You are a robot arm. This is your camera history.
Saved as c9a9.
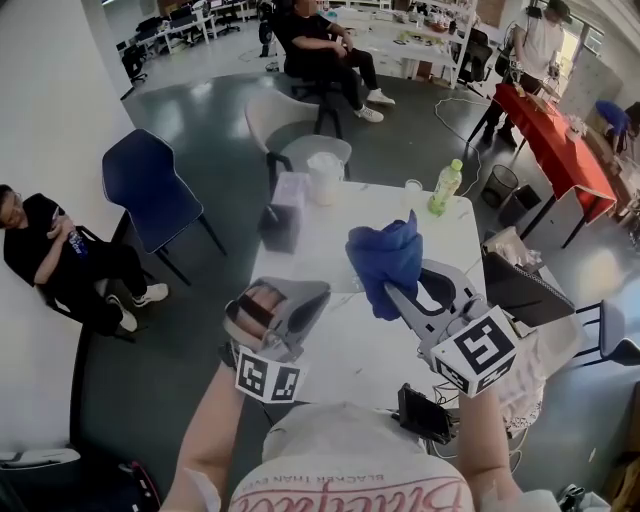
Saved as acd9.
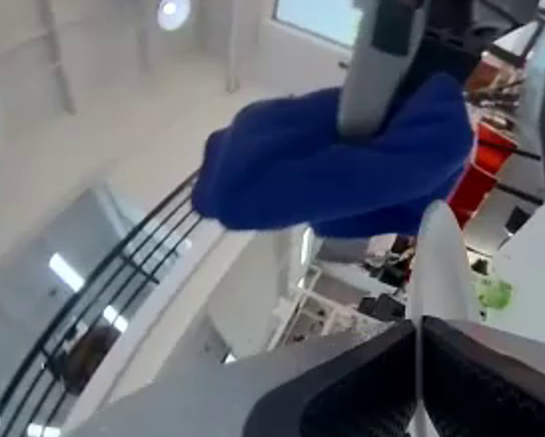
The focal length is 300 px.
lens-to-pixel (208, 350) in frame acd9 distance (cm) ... 440
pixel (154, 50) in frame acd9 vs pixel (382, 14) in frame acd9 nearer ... pixel (382, 14) in frame acd9
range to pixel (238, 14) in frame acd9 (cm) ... 471
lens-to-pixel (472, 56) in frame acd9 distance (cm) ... 16
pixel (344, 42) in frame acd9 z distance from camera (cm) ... 466
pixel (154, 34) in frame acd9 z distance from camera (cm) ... 509
